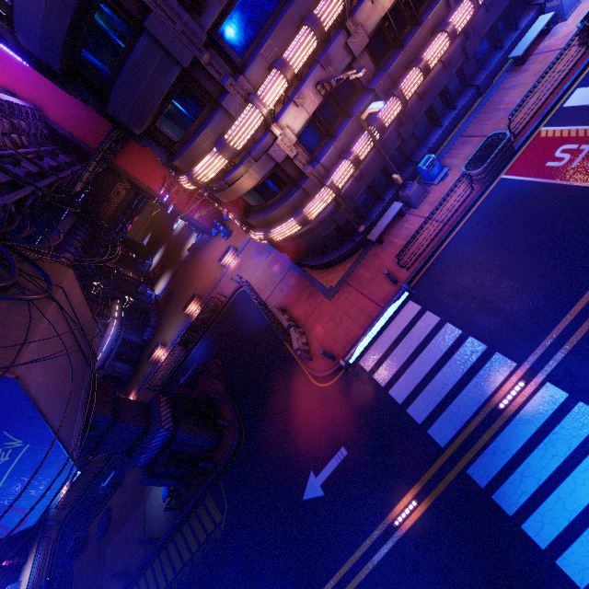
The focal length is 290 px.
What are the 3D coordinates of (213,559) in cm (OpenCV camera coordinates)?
(-399, 1310, 1458)

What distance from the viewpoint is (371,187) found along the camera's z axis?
1631 cm

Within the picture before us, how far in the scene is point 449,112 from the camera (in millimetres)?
16328

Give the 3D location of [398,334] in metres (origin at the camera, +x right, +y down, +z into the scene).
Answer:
(4.69, 1.81, 13.33)

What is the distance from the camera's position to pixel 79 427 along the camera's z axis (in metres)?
13.1

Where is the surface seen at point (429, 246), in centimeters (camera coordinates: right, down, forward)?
(647, -232, 1412)

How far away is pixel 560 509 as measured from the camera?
7.75 metres

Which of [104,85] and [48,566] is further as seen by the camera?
[48,566]

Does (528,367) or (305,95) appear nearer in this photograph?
(528,367)

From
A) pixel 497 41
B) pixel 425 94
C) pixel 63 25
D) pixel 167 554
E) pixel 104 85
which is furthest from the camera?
pixel 167 554

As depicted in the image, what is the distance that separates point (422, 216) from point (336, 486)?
13248 mm

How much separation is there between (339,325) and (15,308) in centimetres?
1430

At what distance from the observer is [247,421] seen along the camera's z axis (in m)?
17.5

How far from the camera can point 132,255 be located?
5384cm

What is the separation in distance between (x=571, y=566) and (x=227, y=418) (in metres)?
15.8

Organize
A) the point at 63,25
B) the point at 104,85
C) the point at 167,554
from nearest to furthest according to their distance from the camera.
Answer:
1. the point at 63,25
2. the point at 104,85
3. the point at 167,554

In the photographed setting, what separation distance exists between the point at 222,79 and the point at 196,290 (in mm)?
24003

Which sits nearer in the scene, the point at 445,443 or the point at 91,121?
the point at 445,443

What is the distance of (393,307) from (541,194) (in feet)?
24.0

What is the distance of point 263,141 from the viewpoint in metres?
12.6

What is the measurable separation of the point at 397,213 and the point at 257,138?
8463mm

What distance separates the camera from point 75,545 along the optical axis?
23.3 metres

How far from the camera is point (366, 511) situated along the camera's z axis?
428 inches
